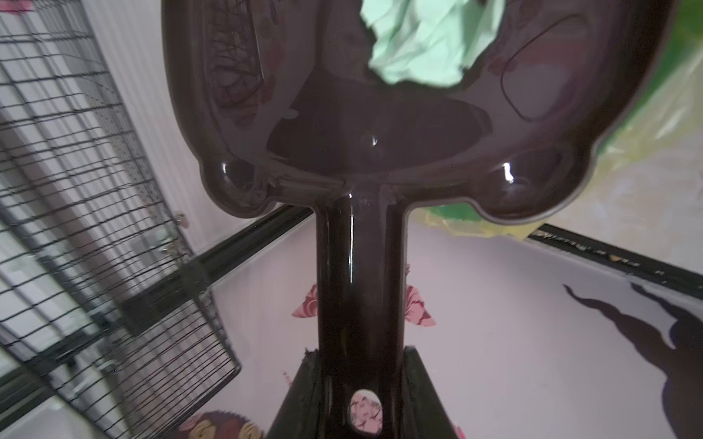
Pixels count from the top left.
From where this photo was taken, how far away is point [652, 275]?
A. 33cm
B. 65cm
A.
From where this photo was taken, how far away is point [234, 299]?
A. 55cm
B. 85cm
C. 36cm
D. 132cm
C.
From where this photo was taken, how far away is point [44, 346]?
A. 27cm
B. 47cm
A.
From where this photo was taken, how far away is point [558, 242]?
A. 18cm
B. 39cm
B.
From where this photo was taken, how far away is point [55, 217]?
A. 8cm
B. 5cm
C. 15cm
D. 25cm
D.
